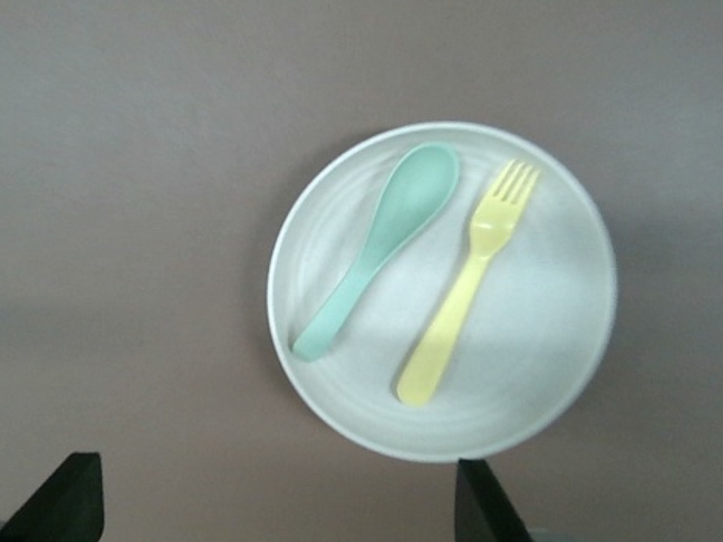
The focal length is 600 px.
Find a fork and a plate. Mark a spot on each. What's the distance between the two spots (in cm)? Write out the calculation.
Fork: pixel (496, 216), depth ≈ 35.2 cm
Plate: pixel (534, 336), depth ≈ 36.1 cm
Difference in the image plane ≈ 7.7 cm
Depth difference = 36.1 − 35.2 = 0.9 cm
Total distance = √(difference in the image plane² + depth difference²) = √(7.7² + 0.9²) = 7.8 cm
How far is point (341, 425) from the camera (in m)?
0.353
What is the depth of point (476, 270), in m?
0.357
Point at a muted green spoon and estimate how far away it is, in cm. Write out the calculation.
Location: (421, 185)
Edge pixels: (324, 352), (444, 144)
Size in pixels = √((444 − 324)² + (352 − 144)²) = 240 px
Physical size ≈ 14.0 cm
Depth = focal length × physical size / size in pixels = 600 × 14.0 / 240 = 35.0 cm
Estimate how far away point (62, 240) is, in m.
0.357
